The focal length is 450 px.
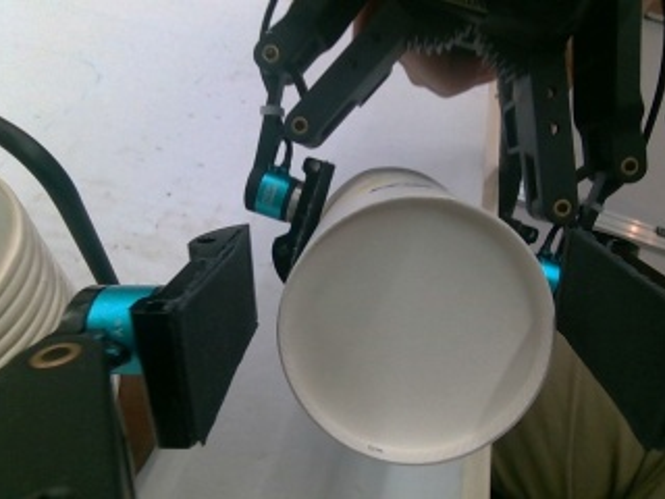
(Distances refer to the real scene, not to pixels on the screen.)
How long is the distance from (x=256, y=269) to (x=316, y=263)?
0.189 meters

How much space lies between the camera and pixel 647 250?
1.131m

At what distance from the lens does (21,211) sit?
0.131 m

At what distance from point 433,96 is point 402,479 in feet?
1.026

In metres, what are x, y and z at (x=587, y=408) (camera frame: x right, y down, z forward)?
(0.182, 0.114, 0.308)

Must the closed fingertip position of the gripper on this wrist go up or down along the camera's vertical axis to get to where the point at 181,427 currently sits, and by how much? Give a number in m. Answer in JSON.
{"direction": "down", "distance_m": 0.023}

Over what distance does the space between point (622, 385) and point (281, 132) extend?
0.110 m

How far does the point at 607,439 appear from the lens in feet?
0.999

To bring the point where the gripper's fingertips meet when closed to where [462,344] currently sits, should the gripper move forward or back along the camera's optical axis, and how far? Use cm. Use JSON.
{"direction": "back", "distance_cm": 1.9}

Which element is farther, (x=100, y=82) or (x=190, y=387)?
(x=100, y=82)

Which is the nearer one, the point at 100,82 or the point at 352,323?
the point at 352,323

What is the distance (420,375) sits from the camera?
0.095 m

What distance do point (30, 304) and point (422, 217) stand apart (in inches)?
4.58

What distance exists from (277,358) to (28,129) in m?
0.236

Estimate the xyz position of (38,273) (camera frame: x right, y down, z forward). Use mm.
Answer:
(-83, 7, 134)

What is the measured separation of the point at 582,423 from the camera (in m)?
0.309

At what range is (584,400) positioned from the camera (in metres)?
0.308

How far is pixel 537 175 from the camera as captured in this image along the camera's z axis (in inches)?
5.20

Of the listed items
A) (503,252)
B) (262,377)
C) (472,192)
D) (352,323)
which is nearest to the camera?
(503,252)

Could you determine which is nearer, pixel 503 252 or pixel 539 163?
pixel 503 252

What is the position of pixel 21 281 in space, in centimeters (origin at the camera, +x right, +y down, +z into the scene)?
(-8.2, 0.9, 12.6)

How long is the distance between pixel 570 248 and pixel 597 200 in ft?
0.161

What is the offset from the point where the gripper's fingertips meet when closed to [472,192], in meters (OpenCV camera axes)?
(0.083, -0.049, 0.207)

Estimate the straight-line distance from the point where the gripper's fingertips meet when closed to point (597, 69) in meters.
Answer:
0.088

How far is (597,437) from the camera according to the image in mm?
306

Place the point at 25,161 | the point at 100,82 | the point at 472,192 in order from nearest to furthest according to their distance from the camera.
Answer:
the point at 25,161
the point at 472,192
the point at 100,82

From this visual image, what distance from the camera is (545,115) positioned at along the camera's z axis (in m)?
0.128
